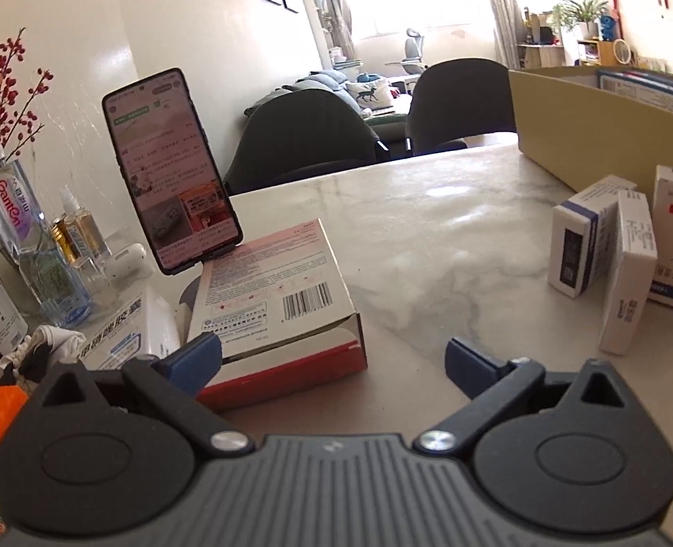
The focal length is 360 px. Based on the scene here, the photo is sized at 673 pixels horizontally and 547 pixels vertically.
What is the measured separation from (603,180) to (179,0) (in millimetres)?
1246

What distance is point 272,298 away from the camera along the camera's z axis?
211 millimetres

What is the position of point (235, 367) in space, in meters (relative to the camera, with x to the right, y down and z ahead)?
(-0.053, 0.050, 0.177)

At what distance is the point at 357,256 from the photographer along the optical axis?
1.021 feet

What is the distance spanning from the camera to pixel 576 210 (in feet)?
0.581

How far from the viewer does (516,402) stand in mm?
73

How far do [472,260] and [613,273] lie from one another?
0.121 metres

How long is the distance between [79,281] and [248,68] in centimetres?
140.0

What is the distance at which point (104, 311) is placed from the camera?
0.341m

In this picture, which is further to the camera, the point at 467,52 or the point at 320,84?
the point at 467,52

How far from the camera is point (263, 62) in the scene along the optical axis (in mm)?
1601

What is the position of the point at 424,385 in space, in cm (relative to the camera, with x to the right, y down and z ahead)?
(4.9, 6.2, 18.6)

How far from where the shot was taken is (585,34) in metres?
2.096

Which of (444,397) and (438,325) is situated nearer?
(444,397)

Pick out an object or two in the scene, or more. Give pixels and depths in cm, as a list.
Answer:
- white carton [135,332]: 16.4 cm
- marble table [427,246]: 29.7 cm
- cardboard box [594,131]: 22.5 cm
- phone [174,169]: 25.1 cm
- flat white-and-red medicine box [279,303]: 20.4 cm

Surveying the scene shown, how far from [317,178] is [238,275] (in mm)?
306

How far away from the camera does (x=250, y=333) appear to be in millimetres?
190

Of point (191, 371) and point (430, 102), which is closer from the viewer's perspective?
point (191, 371)
